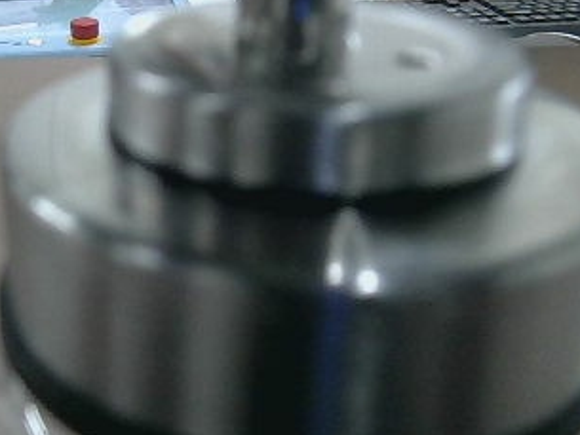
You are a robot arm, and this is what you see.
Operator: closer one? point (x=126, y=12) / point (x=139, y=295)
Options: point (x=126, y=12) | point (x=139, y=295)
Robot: point (x=139, y=295)
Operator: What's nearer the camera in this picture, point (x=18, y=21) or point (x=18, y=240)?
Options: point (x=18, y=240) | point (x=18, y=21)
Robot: point (x=18, y=240)
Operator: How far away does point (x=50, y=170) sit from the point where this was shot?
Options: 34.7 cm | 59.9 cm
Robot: 34.7 cm
